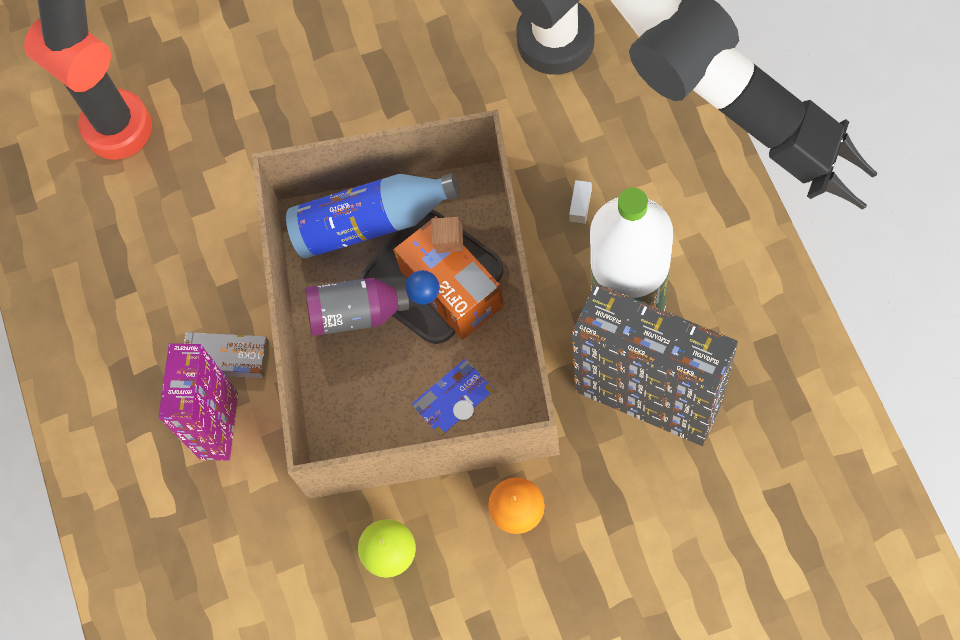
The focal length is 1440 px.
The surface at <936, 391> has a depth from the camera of 2.5 m.
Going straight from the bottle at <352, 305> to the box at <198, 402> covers 0.2 m.
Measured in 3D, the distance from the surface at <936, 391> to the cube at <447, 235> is 1.2 m.
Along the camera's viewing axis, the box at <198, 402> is 1.6 m out.
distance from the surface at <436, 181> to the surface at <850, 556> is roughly 0.6 m
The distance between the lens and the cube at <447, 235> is 1.7 m.
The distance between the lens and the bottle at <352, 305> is 1.7 m.
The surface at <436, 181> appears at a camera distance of 1.7 m.
